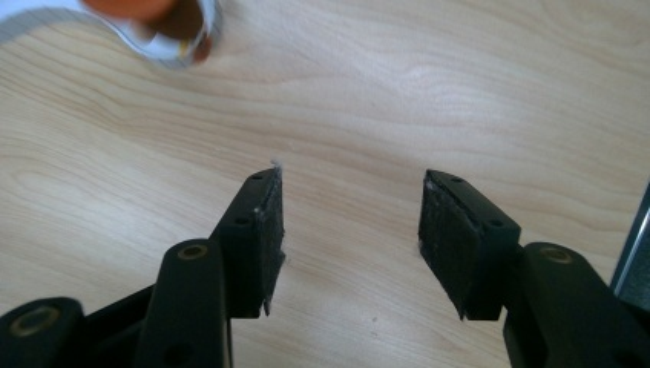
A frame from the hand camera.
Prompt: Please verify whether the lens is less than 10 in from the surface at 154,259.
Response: Yes.

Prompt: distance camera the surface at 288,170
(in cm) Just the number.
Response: 20.8

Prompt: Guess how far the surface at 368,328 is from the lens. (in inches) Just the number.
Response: 8.4

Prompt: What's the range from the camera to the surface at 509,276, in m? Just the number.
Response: 0.074

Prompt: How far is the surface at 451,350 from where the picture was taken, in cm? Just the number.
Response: 21.8

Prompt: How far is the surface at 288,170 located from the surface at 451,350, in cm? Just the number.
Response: 15.8

